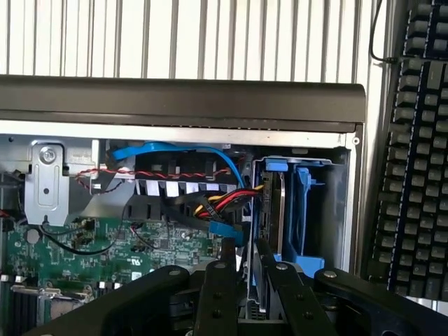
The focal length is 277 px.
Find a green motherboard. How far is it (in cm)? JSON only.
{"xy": [127, 242], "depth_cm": 36.9}
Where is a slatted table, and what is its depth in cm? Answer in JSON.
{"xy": [211, 36], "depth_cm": 37.5}
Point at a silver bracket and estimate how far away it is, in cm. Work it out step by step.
Location: (46, 185)
Opposite edges: (47, 144), (47, 222)
Apparent span = 222 - 144 = 78 px
Real span ~ 8.3 cm
Depth = focal length * real span / apparent span = 277 * 8.3 / 78 = 29.5 cm
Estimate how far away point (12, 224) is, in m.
0.377
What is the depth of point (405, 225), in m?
0.328
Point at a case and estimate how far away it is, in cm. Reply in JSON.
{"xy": [183, 98], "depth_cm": 20.2}
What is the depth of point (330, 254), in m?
0.228
